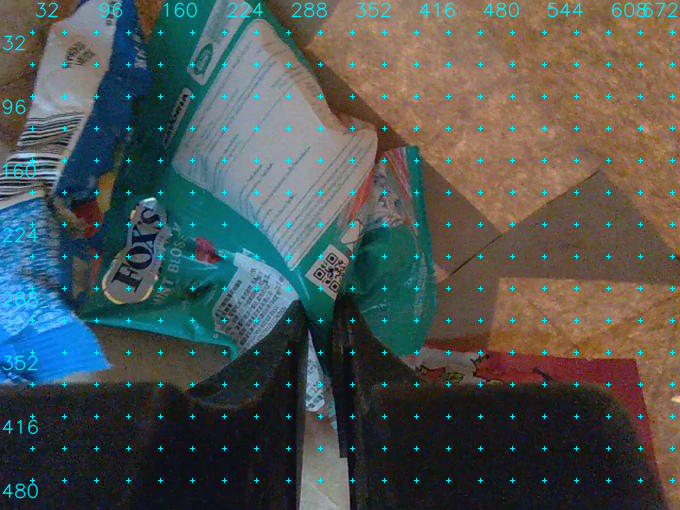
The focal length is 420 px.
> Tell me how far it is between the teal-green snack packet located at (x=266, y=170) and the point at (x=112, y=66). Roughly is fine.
It's about 0.06 meters.
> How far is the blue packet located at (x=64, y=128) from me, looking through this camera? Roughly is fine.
About 0.12 meters from the camera.
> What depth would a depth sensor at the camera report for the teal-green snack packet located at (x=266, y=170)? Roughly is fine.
0.14 meters.
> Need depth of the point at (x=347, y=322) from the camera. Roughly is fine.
It's about 0.12 meters away.
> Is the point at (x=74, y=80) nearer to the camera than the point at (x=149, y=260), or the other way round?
The nearer one is the point at (x=74, y=80).
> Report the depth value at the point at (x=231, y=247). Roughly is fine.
Somewhere near 0.15 meters.
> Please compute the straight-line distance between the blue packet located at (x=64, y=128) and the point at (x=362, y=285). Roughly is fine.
Straight line: 0.10 meters.
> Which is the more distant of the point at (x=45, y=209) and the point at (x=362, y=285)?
Farther: the point at (x=362, y=285)
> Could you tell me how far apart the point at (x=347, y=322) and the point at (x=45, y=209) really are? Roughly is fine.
Around 0.09 meters.
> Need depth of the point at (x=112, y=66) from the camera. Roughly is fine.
I'd say 0.13 meters.
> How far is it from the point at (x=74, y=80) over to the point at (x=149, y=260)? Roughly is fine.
They're about 0.06 meters apart.
